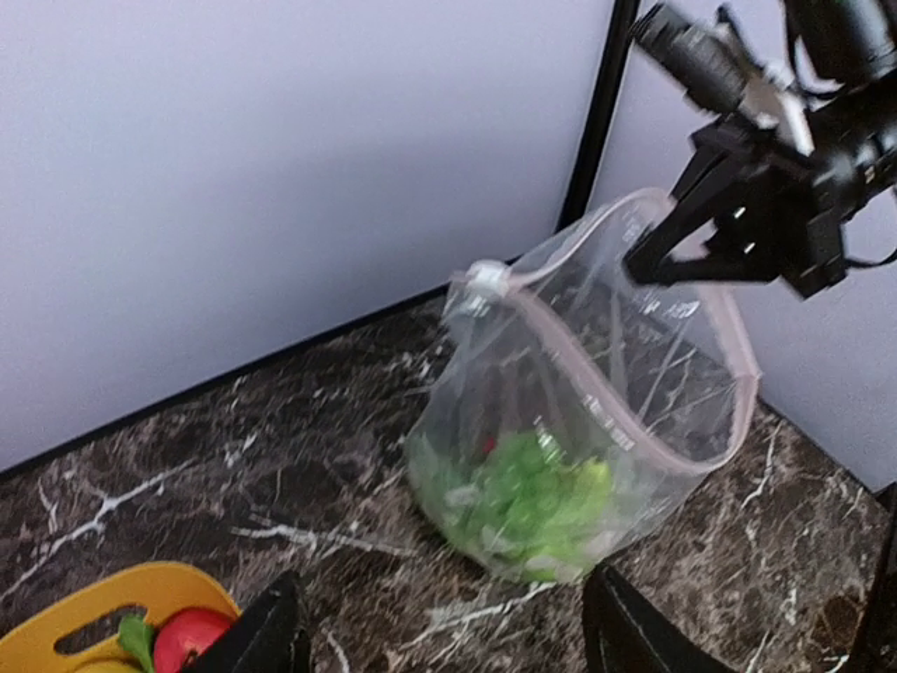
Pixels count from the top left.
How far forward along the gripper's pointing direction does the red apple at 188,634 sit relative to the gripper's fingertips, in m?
0.087 metres

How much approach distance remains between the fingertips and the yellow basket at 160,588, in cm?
9.9 centimetres

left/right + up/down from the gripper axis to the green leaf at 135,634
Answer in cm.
21.4 centimetres to the left; 20.3 centimetres down

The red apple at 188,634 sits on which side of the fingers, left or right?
left

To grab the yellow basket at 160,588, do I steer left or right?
left

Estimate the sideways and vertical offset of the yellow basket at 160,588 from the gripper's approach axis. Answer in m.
0.183 metres to the left; 0.164 metres down

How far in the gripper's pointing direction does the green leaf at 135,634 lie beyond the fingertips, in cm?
7.8 centimetres

